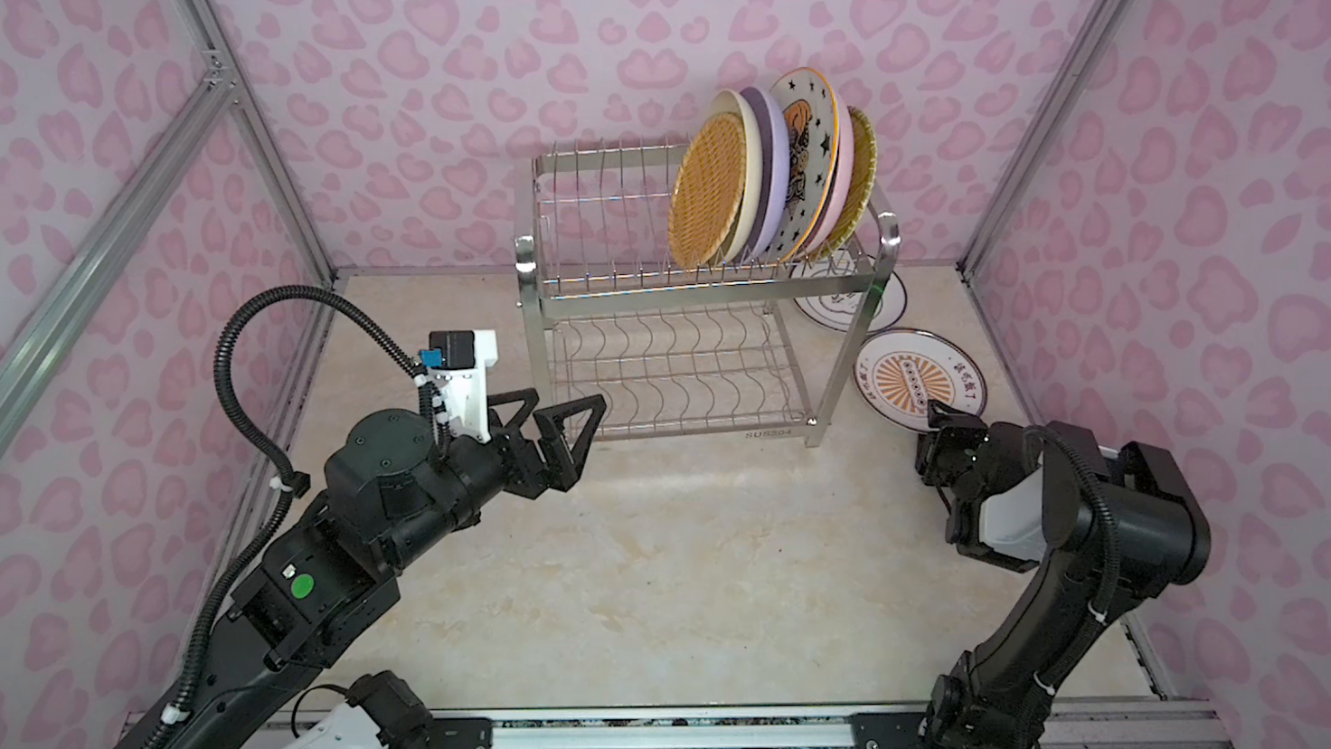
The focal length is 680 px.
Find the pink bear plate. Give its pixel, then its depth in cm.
(844, 185), 68.0 cm
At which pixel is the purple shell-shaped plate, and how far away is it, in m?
(776, 150), 0.676 m
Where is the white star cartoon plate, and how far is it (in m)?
(807, 99), 0.742 m
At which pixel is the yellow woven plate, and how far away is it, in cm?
(866, 178), 70.0 cm
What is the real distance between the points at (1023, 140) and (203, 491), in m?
1.319
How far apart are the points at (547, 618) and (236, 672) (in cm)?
47.2
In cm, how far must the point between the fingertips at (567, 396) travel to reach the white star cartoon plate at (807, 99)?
42.1
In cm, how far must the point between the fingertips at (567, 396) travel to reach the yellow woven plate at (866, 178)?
38.1
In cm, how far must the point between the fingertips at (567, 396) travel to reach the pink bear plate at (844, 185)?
34.7
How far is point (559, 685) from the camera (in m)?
0.799
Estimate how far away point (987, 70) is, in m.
0.985
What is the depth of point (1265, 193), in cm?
71.5
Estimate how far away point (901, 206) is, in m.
1.163
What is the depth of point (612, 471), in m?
0.972
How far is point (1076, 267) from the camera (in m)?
1.005
